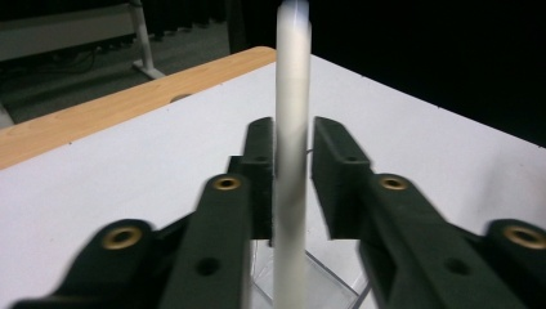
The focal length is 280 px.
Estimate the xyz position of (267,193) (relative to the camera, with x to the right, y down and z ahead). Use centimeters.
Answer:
(-0.2, 1.1, 8.2)

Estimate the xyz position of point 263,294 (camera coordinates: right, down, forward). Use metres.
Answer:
(-0.007, 0.098, 0.196)

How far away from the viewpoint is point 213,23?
8.114 feet

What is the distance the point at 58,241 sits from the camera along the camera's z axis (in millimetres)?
211

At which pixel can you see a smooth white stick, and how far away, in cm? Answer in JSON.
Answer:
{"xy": [292, 129], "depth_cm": 10.7}

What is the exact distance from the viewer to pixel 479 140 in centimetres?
36.2

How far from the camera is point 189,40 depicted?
220.4cm

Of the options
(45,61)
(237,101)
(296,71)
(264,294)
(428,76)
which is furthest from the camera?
(45,61)

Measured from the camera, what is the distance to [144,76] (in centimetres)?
168.1

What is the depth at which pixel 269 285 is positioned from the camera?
202mm

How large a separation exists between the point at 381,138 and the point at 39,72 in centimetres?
200.8

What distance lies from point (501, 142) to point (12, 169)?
0.554 m

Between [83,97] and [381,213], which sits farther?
[83,97]

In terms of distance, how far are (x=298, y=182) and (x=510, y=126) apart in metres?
0.629

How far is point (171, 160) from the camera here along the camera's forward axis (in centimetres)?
28.8

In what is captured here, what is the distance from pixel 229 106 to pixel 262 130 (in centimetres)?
28.4

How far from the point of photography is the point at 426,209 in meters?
0.065

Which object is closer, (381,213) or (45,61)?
(381,213)
